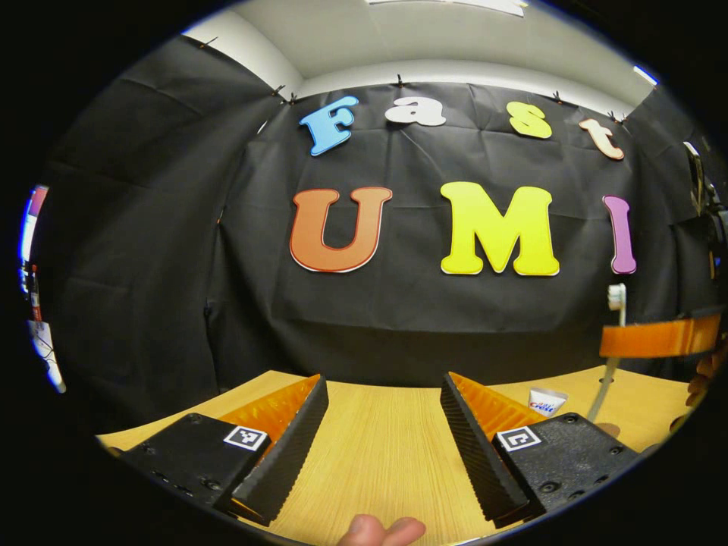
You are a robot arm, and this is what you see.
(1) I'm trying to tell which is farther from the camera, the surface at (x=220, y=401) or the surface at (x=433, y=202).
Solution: the surface at (x=433, y=202)
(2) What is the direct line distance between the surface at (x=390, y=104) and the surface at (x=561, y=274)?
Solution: approx. 35 in
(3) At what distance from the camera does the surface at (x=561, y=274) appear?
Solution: approx. 20 in
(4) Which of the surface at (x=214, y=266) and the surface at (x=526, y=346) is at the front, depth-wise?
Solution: the surface at (x=526, y=346)
